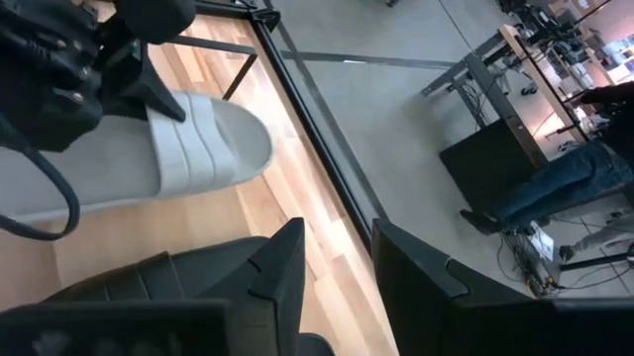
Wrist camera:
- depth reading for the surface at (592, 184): 7.6ft
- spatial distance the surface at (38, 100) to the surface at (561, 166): 9.8ft
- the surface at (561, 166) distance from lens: 7.9ft
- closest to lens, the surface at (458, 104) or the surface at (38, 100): the surface at (38, 100)
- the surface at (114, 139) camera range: 0.9ft
